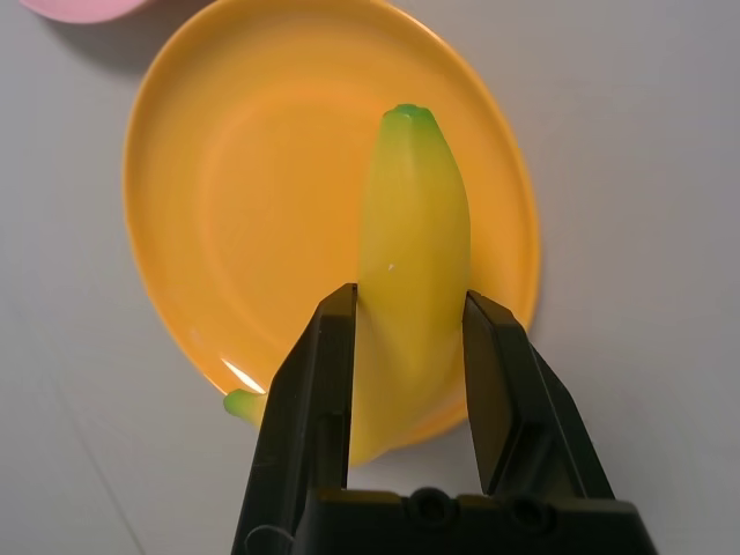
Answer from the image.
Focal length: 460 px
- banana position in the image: 412,267
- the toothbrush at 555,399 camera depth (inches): Not in this picture.
